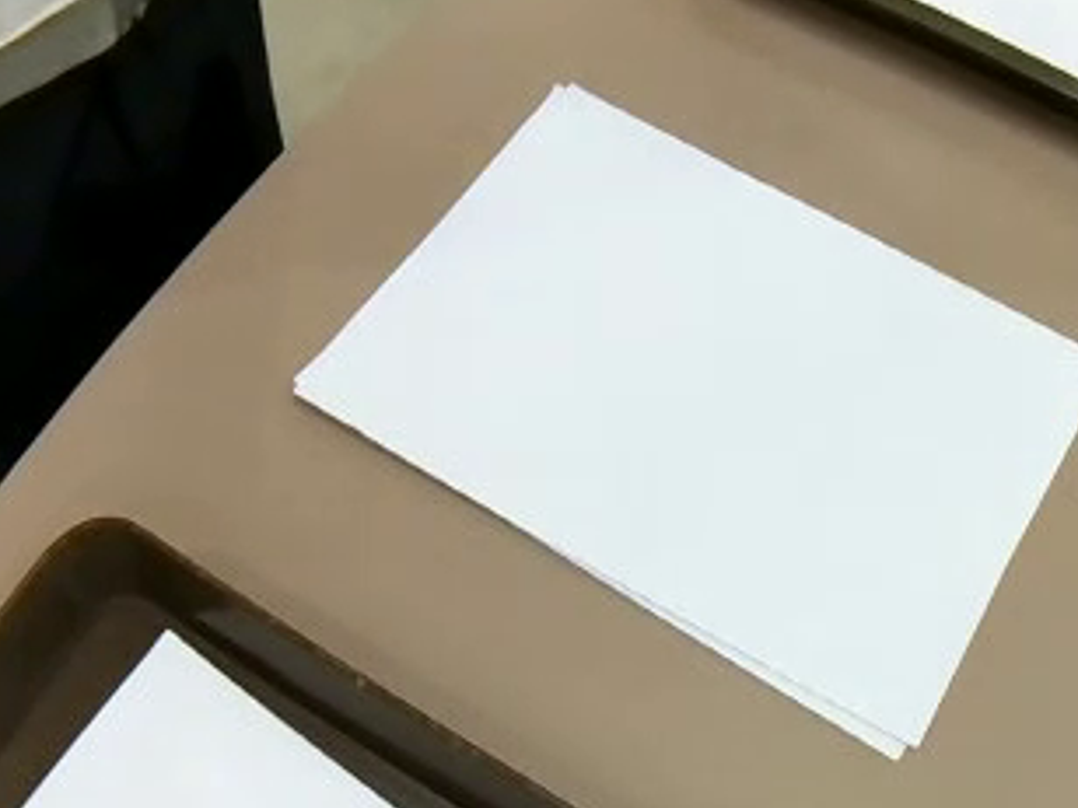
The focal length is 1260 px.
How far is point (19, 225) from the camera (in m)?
0.620
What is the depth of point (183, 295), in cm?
53.2
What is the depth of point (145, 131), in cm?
66.0
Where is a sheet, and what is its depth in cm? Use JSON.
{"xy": [757, 417], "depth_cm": 53.6}
